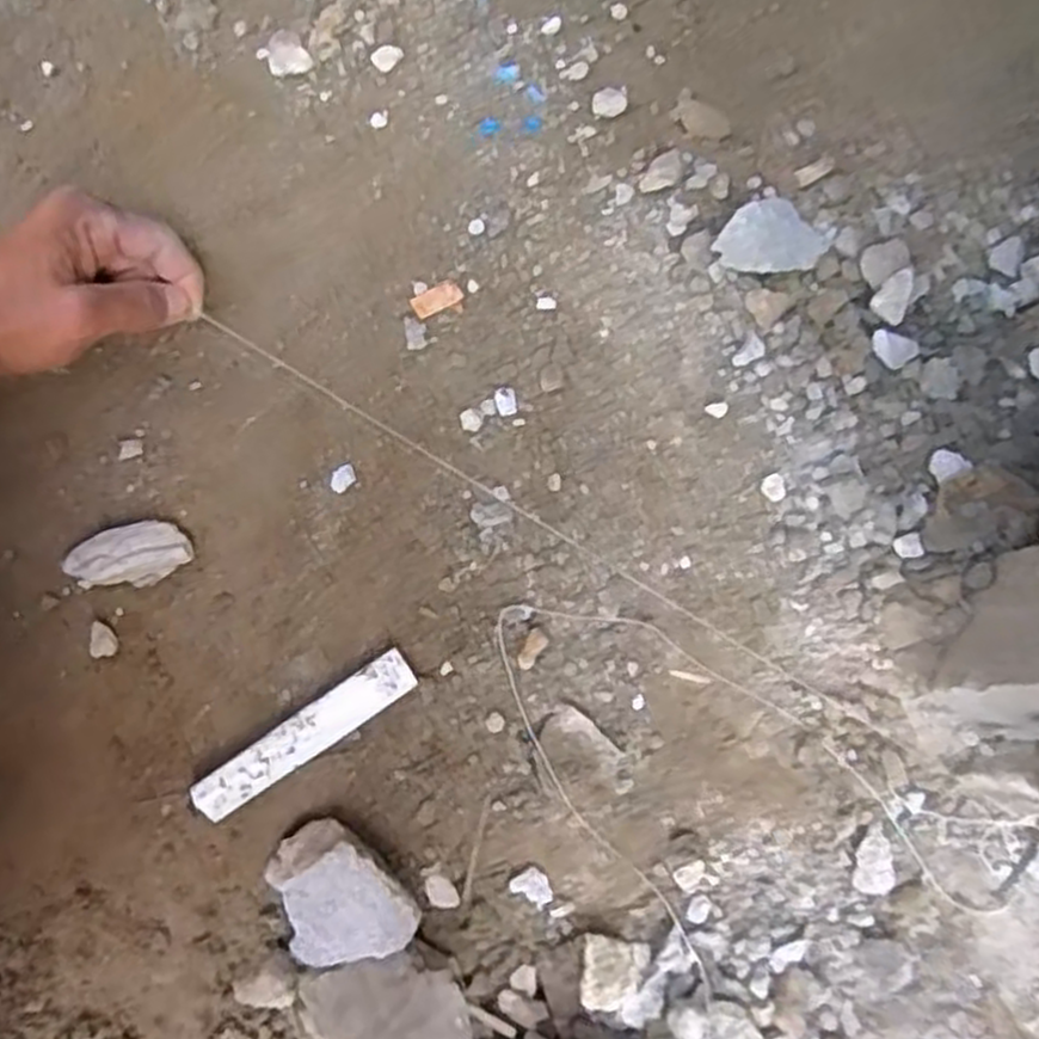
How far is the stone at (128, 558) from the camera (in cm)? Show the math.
Edges: (63, 572), (191, 540)
Real size ≈ 6.4 cm
Size in the image = √((191 - 63)² + (572 - 540)²) = 132 px
Focal length ≈ 940 px
Depth = focal length × real size / size in the image = 940 × 6.4 / 132 = 45.6 cm
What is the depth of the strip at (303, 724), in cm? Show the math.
Edges: (196, 810), (409, 664)
Real size ≈ 11.9 cm
Size in the image = √((409 - 196)² + (810 - 664)²) = 258 px
Depth = focal length × real size / size in the image = 940 × 11.9 / 258 = 43.4 cm
